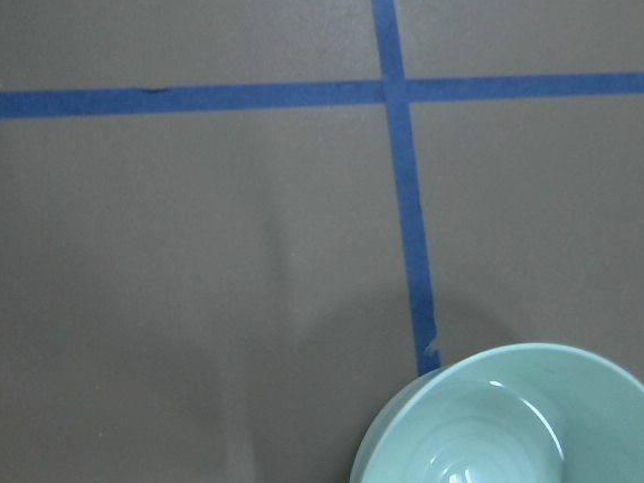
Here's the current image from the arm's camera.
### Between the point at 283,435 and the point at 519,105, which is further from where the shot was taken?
the point at 519,105

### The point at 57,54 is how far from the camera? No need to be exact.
~19 centimetres

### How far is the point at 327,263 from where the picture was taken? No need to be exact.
~20 centimetres

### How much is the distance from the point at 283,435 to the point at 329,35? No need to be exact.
~16 centimetres

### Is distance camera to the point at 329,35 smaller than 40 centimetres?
yes

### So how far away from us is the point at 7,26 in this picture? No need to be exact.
~19 centimetres

